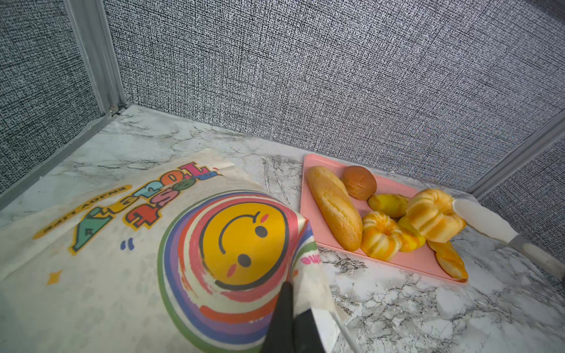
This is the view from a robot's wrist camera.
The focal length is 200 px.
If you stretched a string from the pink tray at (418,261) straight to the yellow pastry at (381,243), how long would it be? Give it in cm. 12.3
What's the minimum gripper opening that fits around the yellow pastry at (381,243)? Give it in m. 0.074
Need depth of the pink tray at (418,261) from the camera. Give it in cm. 41.9
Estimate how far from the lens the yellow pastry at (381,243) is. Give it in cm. 37.2
